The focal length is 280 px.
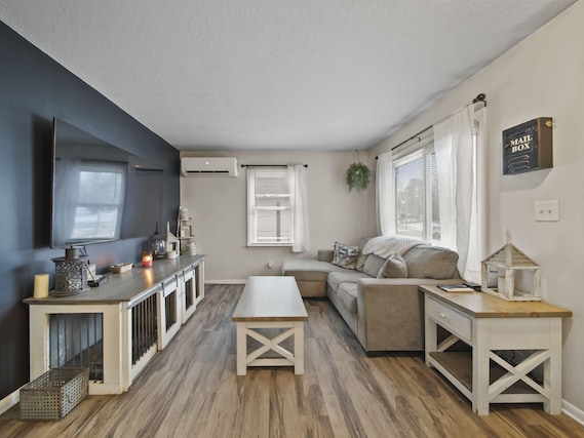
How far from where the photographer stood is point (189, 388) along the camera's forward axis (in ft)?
6.53

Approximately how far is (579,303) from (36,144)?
11.8 feet

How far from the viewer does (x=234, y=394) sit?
6.31 ft

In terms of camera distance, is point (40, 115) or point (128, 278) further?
point (128, 278)

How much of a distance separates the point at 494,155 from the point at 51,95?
3425mm

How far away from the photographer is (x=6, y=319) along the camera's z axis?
1693 mm

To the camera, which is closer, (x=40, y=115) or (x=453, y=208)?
(x=40, y=115)

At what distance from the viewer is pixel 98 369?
205 centimetres

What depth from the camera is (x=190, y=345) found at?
2657 mm

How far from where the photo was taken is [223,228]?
16.4ft

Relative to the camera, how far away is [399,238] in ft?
12.0

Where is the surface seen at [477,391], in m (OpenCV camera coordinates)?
(1.12, 1.04, 1.78)

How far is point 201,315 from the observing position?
11.3ft

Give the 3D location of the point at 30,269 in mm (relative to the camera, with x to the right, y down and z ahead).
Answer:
(-1805, 346, 1872)

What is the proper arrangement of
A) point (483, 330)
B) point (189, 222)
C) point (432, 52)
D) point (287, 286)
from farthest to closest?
point (189, 222) → point (287, 286) → point (432, 52) → point (483, 330)

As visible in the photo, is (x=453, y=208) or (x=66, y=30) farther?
(x=453, y=208)

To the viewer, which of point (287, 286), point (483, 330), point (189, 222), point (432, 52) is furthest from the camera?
point (189, 222)

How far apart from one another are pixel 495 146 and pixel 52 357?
367cm

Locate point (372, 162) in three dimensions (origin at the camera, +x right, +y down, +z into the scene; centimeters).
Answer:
(137, -98, 500)

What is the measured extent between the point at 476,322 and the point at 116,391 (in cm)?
237

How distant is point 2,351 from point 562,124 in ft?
12.1

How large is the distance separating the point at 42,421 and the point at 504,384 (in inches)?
109

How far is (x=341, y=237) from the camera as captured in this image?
512 cm
